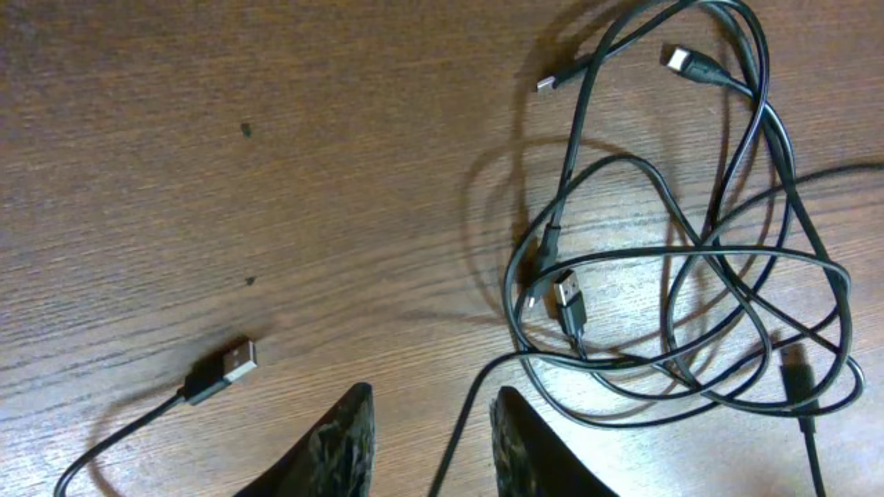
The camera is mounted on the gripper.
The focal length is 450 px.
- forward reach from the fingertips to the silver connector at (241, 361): 69 mm
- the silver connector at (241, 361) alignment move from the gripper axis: left: 79 mm, then down: 46 mm
